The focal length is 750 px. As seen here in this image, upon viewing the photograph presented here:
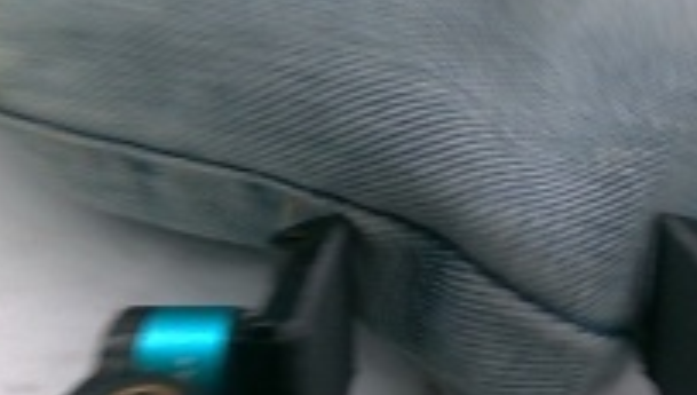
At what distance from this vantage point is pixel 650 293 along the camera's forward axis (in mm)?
94

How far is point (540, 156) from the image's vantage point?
0.09 metres

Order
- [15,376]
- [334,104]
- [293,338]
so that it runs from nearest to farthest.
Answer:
1. [293,338]
2. [334,104]
3. [15,376]

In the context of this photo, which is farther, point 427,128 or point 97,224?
point 97,224

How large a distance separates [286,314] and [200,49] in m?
0.04

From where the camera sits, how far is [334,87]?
96 millimetres

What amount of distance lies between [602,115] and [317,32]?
3.8cm

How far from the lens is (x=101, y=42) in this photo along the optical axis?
10.6 centimetres

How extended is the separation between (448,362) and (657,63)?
0.05 metres

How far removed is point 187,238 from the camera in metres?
0.13

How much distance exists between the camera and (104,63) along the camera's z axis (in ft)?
0.35

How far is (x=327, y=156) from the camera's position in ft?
0.32

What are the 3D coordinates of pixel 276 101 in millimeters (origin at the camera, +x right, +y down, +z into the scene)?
(-9, -12, 98)

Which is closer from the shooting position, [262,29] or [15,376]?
[262,29]

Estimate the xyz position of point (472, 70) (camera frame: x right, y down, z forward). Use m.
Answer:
(0.016, -0.016, 0.095)

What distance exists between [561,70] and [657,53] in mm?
15

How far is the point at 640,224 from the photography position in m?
0.09

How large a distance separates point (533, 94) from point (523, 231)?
19 mm

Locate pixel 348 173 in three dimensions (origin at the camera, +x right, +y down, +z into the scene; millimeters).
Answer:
(0, -3, 96)

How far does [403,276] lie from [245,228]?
0.080ft

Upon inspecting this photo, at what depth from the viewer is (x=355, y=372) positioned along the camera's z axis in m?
0.11

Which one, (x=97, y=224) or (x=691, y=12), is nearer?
(x=691, y=12)

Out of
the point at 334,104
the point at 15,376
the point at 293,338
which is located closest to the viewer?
the point at 293,338
